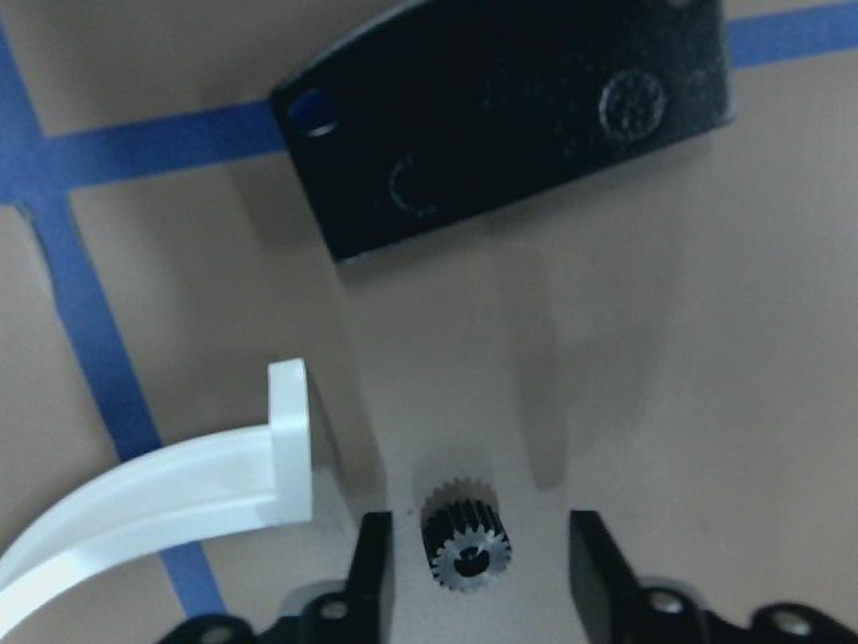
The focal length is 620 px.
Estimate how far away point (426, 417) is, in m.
0.153
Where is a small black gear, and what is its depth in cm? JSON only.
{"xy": [469, 550], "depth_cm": 16.2}
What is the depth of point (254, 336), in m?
0.136
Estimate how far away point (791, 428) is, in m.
0.179
